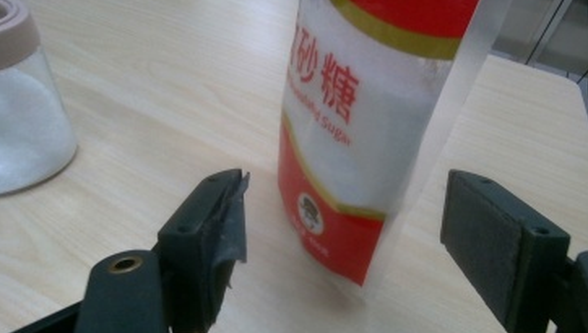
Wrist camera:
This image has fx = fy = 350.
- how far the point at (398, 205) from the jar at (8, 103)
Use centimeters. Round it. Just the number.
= 21
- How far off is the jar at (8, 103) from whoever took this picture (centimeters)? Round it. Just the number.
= 19
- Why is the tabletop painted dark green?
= The tabletop isn't dark green; it has a pale, light wood-grain surface.
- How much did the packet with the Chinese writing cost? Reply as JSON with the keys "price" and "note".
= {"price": null, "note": "The photo doesn't show what the packet cost, so I can't tell."}
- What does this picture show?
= A red and white packet of sugar stands on a light wood-grain table between two black gripper fingers, with a clear jar of white contents partly visible at the left.
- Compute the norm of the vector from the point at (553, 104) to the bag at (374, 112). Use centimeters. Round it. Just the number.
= 39
